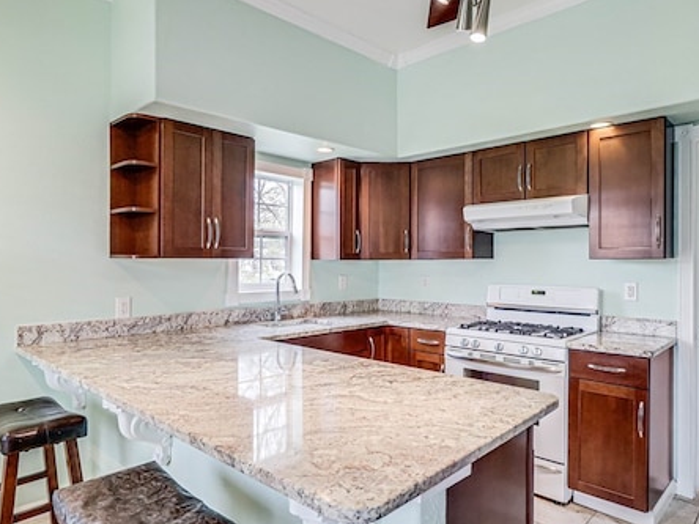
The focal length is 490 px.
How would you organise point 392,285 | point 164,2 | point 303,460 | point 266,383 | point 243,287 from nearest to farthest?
1. point 303,460
2. point 266,383
3. point 164,2
4. point 243,287
5. point 392,285

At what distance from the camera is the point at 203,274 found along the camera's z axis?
327cm

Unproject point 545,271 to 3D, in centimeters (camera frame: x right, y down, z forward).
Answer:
(137, 7, 342)

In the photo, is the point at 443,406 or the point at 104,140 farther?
the point at 104,140

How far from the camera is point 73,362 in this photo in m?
2.06

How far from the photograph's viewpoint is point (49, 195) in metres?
2.63

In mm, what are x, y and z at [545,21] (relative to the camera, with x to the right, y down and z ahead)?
(1173, -1434, 2979)

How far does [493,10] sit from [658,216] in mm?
1569

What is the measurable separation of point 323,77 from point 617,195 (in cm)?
193

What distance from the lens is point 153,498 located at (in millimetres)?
1390

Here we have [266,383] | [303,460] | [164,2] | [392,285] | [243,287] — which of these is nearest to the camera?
[303,460]

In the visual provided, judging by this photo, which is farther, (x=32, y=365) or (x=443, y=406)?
(x=32, y=365)

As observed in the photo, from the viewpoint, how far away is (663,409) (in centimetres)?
273

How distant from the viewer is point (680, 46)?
249cm

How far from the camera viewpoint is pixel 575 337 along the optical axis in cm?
288

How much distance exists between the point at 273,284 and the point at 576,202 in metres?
2.18

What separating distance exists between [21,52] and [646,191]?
337 centimetres

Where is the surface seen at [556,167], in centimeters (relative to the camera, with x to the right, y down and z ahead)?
(128, -58, 304)

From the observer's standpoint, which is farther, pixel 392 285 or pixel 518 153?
pixel 392 285

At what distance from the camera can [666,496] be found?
8.88 feet

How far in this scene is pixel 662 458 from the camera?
2674 mm

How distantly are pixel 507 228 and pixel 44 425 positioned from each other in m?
2.95

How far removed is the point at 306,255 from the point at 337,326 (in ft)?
2.57
